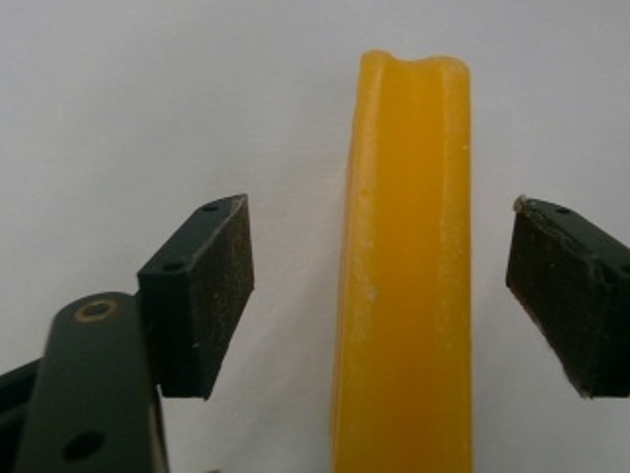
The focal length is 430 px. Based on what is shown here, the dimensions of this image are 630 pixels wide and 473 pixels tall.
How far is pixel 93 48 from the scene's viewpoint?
189mm

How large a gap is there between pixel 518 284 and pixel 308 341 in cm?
8.5

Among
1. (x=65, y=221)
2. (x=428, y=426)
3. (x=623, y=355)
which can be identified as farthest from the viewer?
(x=65, y=221)

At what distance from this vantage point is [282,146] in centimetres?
17.8

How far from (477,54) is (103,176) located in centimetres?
16.7

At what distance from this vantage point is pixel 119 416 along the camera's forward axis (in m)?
0.05

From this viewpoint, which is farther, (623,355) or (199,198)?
(199,198)

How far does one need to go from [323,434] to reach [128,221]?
0.359 ft

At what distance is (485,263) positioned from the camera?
16.6cm

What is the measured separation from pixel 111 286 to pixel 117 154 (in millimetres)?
53

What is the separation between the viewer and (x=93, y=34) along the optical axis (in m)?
0.19

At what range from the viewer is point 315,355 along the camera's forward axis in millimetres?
160

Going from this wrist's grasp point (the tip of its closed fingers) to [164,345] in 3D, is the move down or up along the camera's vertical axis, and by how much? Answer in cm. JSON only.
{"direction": "down", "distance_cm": 2.4}

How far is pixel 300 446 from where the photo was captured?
6.03 inches

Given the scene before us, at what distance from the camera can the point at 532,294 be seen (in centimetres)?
9.4

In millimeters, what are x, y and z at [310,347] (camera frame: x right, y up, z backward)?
(-1, -42, -161)

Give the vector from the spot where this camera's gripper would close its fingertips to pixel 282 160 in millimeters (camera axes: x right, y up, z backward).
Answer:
(-28, 26, -70)

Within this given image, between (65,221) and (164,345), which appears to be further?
(65,221)

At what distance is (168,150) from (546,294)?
0.15m

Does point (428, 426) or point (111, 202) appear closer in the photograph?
point (428, 426)

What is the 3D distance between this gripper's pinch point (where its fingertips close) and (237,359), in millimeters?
85

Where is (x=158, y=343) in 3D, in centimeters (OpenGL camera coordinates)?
(-2.7, -1.9, -7.8)

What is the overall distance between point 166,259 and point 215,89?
0.12m

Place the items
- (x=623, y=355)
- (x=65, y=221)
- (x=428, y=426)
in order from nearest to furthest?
(x=623, y=355) < (x=428, y=426) < (x=65, y=221)

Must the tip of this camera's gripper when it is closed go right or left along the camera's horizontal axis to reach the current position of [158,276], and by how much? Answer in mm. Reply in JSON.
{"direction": "left", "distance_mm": 41}

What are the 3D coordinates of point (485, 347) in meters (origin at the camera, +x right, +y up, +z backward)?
(0.065, -0.043, -0.158)

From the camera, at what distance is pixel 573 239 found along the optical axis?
80 mm
